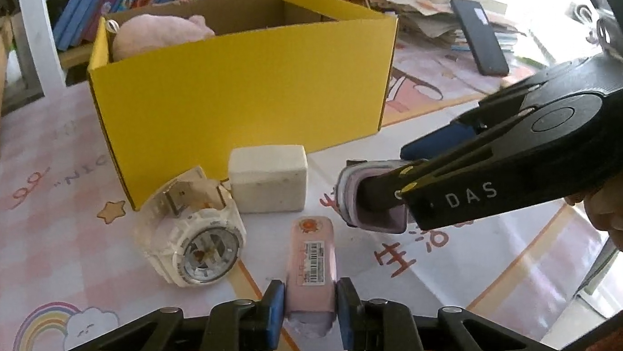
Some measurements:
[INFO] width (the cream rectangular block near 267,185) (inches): 2.0
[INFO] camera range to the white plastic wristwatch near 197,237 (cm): 17.5
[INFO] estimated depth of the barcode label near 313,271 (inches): 5.9
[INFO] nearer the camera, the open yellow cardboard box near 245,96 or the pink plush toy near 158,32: open yellow cardboard box
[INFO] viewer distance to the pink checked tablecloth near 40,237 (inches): 8.2
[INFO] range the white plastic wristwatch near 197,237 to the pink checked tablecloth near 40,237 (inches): 6.4
